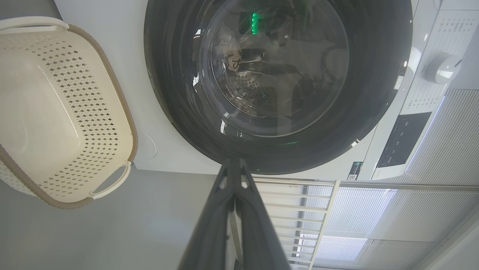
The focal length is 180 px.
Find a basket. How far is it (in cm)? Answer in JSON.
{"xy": [69, 141], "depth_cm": 42.0}
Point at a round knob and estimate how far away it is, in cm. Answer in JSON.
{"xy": [443, 69], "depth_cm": 30.6}
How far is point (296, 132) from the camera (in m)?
0.424
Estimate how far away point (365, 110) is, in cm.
34.9
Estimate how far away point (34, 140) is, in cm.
35.5
